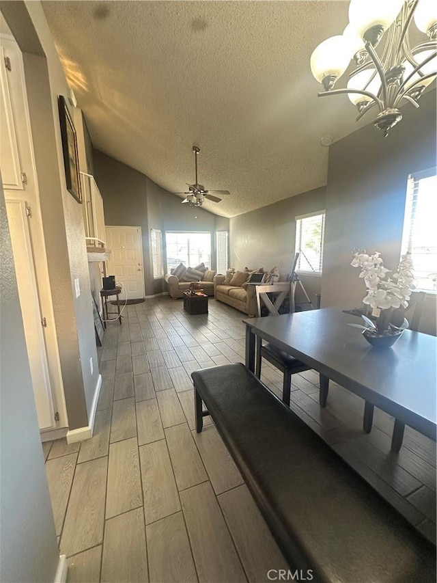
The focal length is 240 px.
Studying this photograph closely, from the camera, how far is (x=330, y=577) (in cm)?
60

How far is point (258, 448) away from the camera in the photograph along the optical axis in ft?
3.32

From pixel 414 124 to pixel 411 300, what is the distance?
2.01 meters

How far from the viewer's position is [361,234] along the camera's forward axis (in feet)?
10.3

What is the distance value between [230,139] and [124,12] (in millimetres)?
1998

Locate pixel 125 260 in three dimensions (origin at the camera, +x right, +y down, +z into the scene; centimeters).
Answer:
(-263, -87, 666)

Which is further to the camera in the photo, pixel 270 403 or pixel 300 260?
pixel 300 260

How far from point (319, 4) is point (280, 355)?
2770mm

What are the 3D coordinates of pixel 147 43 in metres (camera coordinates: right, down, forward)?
(-0.69, -2.41, 2.29)

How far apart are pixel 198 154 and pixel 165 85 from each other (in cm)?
164

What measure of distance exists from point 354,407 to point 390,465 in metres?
0.55

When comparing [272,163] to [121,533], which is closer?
[121,533]

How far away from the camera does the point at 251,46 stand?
220cm

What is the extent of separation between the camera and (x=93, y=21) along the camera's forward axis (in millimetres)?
2146

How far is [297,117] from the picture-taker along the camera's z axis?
3.04m

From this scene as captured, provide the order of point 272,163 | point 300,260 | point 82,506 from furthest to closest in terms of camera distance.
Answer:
point 300,260
point 272,163
point 82,506

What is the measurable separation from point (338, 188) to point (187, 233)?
547cm

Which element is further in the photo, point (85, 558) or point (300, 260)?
point (300, 260)

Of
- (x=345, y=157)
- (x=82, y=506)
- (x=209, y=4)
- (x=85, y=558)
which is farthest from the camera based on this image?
(x=345, y=157)

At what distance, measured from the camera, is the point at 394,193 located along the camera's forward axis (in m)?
2.74

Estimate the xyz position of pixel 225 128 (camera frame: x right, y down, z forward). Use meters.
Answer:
(0.11, -2.41, 3.48)

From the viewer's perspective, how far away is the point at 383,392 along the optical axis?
0.95 meters

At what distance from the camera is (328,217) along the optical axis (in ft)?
11.9
